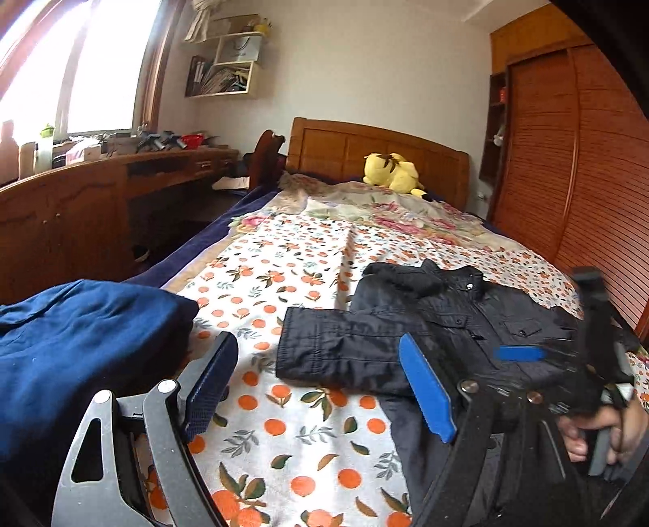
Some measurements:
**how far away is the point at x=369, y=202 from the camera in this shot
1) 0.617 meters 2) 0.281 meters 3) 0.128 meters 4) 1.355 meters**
4) 1.355 meters

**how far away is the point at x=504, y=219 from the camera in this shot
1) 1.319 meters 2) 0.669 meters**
1) 1.319 meters

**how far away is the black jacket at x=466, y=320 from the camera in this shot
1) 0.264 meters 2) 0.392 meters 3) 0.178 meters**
2) 0.392 meters

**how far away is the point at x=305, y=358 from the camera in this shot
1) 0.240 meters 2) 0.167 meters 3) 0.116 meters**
1) 0.240 meters

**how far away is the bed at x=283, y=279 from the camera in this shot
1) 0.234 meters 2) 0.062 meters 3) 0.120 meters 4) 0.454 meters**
4) 0.454 meters

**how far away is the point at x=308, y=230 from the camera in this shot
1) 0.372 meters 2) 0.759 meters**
2) 0.759 meters

